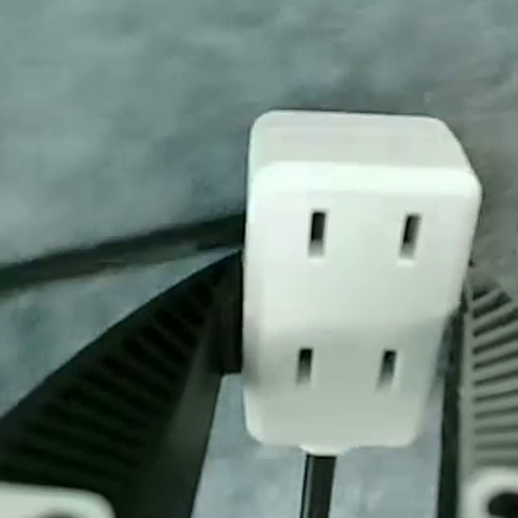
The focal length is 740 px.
Jaw opening for the white plug @ [363, 202]? I need it in m.
0.030
Looking at this photo, what's the depth of the white plug @ [363, 202]? I need it in m.
0.097
